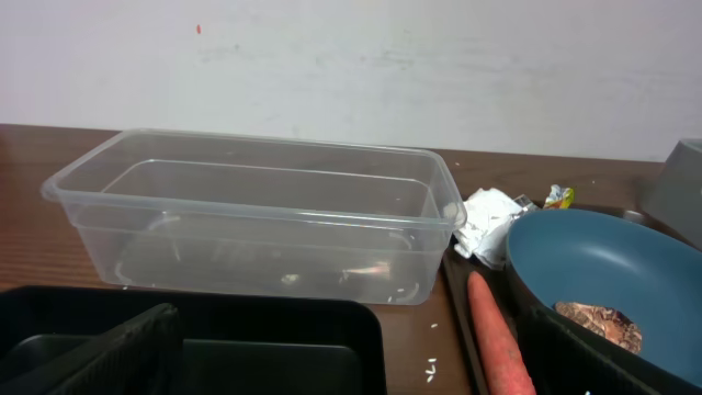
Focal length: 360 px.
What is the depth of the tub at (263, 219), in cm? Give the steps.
Real span ≈ 28.8 cm
Edge pixels: (54, 201), (452, 231)
Apparent span = √((452 − 54)² + (231 − 201)²) = 399 px
Depth = focal length × real span / apparent span = 360 × 28.8 / 399 = 26.0 cm
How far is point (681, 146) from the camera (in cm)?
45.0
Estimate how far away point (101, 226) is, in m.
0.267
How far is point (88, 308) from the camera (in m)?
0.251
